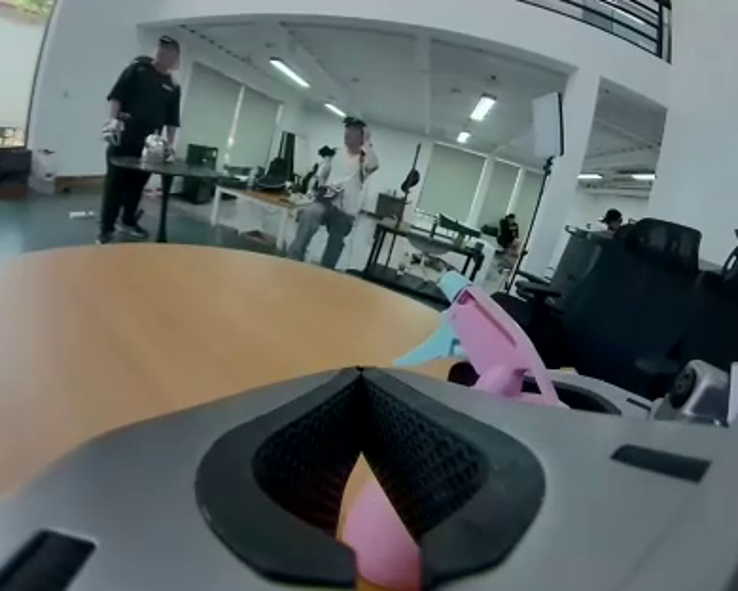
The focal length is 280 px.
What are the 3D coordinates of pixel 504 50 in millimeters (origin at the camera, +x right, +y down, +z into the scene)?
(1246, -2092, 1799)

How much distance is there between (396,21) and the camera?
1802mm

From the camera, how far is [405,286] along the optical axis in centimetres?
288.6

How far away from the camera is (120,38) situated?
2.08 m

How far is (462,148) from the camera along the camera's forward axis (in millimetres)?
5179

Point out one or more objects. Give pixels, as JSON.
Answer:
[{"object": "narrow slit", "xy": [366, 497]}]

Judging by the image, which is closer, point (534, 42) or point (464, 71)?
point (534, 42)

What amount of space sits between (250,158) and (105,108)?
309.1cm

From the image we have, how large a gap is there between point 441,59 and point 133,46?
14.350 ft

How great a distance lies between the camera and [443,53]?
254.4 centimetres

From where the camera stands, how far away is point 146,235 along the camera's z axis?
2289 mm

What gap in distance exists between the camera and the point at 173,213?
3.42m

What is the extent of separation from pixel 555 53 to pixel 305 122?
505.1cm

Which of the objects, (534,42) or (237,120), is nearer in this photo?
(534,42)

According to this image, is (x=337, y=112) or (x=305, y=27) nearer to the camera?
(x=305, y=27)

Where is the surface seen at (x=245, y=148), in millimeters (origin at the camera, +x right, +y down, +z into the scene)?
(-2641, -2988, 5163)

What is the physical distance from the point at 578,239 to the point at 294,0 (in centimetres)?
343.7

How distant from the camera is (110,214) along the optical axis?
1855mm
